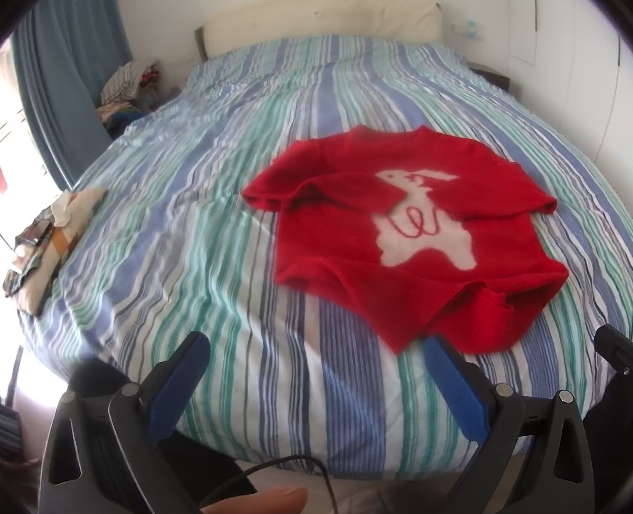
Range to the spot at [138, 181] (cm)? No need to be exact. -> roughly 51 centimeters
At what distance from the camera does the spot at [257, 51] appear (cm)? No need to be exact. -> roughly 118 centimeters
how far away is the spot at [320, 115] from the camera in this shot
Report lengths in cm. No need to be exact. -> roughly 55 centimeters
